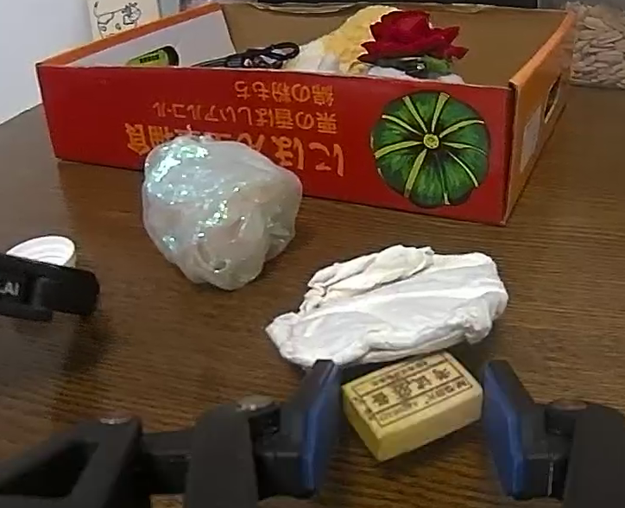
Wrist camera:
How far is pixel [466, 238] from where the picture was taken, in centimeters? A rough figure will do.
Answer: 29 centimeters
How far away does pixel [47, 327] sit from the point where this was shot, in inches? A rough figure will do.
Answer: 10 inches
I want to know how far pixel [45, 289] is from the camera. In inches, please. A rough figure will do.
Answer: 8 inches
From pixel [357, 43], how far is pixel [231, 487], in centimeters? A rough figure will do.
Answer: 36 centimeters
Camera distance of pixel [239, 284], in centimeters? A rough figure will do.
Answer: 27 centimeters
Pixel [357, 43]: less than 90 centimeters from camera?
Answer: yes
